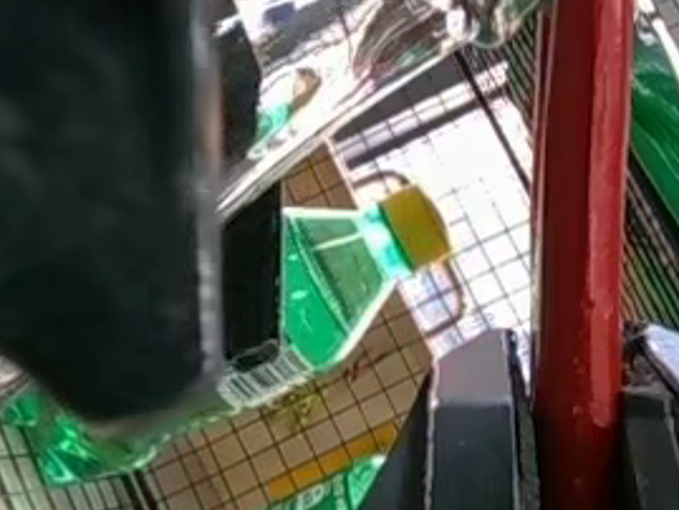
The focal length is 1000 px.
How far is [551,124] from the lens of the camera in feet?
0.252

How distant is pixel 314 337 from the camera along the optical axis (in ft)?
1.122

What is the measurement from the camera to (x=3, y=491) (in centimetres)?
32.0

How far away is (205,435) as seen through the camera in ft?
1.520

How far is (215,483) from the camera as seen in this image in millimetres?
450

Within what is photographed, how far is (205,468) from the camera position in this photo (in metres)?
0.451

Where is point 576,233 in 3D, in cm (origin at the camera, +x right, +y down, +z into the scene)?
(1.8, -0.2, 7.4)

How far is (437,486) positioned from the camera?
2.70 inches

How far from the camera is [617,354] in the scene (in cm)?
7.4

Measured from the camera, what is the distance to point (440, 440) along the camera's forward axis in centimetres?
7.2

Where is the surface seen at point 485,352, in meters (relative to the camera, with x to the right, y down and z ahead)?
(0.013, 0.008, 0.083)
